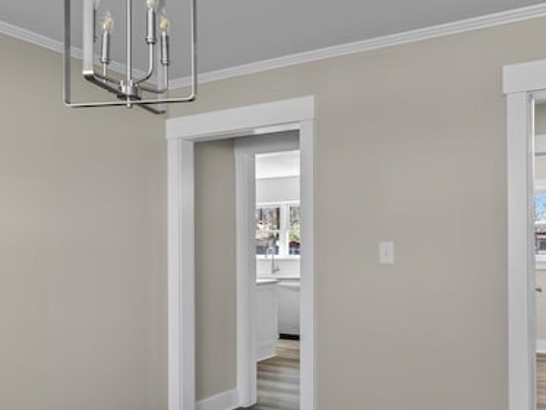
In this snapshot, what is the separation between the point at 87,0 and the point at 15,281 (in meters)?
1.98

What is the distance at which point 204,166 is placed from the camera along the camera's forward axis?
4335mm

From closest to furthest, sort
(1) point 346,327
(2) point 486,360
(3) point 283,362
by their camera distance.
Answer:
(2) point 486,360 < (1) point 346,327 < (3) point 283,362

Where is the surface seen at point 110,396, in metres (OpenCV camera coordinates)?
(-0.98, 1.17, 3.51)

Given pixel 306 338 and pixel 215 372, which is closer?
pixel 306 338

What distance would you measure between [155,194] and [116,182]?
32 cm

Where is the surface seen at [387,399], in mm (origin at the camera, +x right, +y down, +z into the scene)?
(621, 1057, 2966)

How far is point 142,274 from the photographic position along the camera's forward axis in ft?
12.3

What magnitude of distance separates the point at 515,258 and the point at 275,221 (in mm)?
5826

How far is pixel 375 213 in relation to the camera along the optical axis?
3.09 metres

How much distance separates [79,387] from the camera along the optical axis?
3.34 m

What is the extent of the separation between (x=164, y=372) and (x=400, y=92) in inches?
93.9

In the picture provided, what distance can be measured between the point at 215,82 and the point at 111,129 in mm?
717

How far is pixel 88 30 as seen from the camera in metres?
1.51

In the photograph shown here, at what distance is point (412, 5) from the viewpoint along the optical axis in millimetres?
2660

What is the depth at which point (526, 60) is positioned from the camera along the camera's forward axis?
8.72 ft

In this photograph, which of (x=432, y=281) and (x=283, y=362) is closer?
(x=432, y=281)

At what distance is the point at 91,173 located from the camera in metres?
3.48

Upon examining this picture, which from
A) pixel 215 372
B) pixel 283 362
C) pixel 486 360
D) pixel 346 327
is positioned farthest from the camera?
pixel 283 362

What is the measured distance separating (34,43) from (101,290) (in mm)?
1413

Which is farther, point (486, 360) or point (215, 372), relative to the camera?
point (215, 372)

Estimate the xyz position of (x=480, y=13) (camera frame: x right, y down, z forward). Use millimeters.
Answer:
(1010, -924, 2711)

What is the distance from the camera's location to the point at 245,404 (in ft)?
14.7
